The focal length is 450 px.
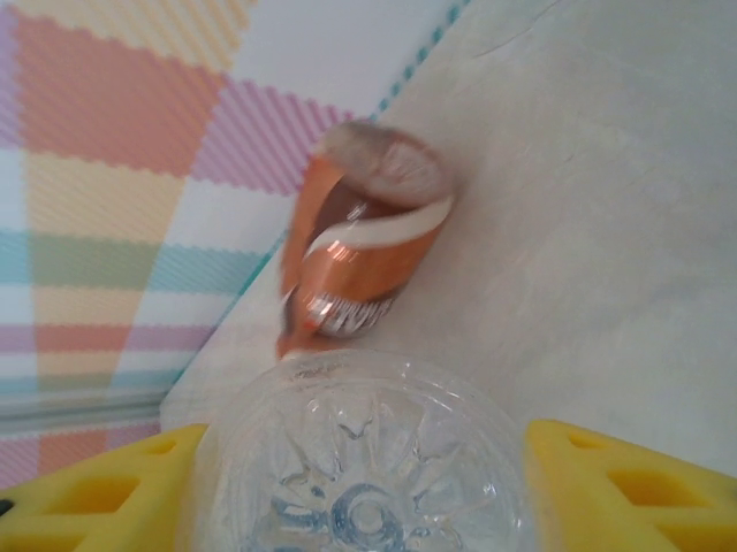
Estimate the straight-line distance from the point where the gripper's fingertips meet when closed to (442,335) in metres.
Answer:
0.114

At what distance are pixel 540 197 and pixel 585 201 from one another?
1.8 cm

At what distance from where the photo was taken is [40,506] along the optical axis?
0.063 m

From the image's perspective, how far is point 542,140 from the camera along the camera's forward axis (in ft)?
0.536

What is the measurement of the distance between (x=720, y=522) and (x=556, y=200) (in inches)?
4.67

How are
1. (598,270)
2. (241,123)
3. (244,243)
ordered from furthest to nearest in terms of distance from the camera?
(244,243)
(241,123)
(598,270)

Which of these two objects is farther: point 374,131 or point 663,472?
point 374,131

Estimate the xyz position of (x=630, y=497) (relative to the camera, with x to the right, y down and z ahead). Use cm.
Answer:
(4.0, 3.3, 6.7)

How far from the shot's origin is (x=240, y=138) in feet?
0.888

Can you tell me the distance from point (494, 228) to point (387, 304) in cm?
5.6

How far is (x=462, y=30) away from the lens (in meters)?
0.200

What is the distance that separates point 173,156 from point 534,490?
26.4 cm

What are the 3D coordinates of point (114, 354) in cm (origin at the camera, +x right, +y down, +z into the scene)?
(-30.6, 9.5, 55.4)

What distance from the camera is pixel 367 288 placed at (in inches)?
7.15

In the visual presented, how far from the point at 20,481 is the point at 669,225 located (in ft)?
2.773

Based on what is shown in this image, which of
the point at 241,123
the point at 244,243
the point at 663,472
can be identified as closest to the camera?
the point at 663,472

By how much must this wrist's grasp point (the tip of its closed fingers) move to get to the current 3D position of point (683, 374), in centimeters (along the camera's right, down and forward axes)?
(8.6, -0.8, 3.0)

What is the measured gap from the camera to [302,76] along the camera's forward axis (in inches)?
9.39

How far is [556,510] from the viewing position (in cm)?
7.9

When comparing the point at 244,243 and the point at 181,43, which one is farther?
the point at 244,243

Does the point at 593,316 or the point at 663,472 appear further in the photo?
the point at 593,316

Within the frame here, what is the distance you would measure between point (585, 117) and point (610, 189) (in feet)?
0.089

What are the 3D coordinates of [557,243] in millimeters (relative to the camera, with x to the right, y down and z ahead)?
(68, -12, 156)

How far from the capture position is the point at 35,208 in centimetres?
29.0

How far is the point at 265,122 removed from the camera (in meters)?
0.263

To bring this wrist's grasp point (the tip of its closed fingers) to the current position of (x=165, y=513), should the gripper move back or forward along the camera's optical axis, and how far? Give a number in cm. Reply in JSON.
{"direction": "back", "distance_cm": 2.4}

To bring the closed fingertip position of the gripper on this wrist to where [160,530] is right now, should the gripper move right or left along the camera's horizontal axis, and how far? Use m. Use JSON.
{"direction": "left", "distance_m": 0.032}
